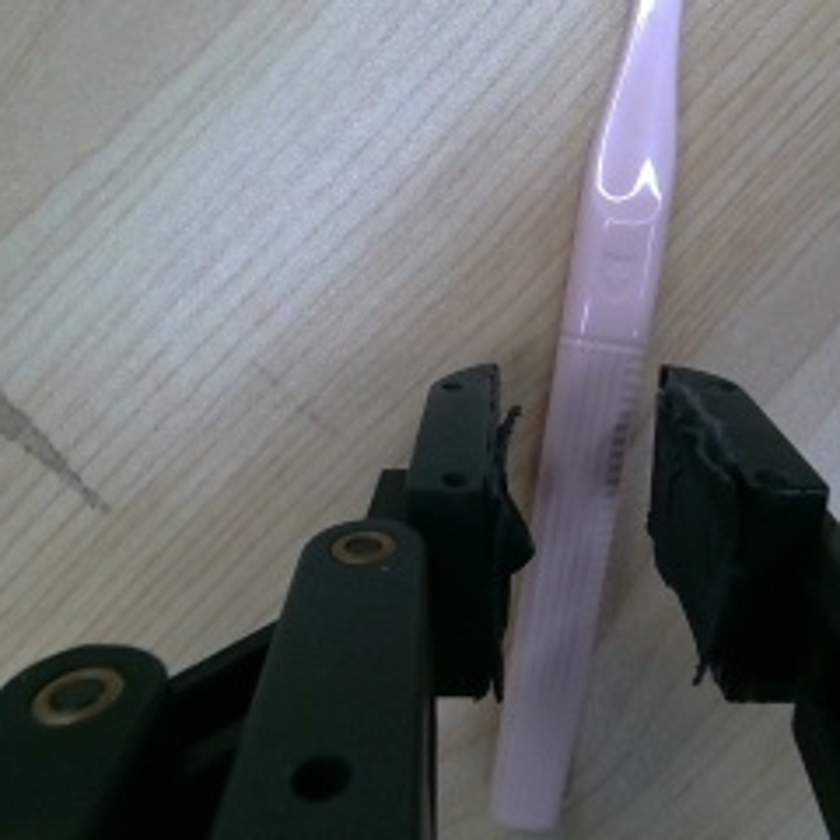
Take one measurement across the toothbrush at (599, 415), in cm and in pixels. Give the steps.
Real span ≈ 1.3 cm
Edge pixels: (547, 406), (633, 421)
Span in pixels = √((633 − 547)² + (421 − 406)²) = 87 px
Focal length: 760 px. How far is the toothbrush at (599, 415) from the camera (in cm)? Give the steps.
Distance from the camera = focal length × real span / span in pixels = 760 × 1.3 / 87 = 11.4 cm
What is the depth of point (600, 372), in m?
0.11
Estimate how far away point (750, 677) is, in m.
0.08
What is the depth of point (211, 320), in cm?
11.3
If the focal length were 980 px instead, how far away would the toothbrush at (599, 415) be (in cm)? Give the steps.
Distance from the camera = focal length × real span / span in pixels = 980 × 1.3 / 87 = 14.6 cm
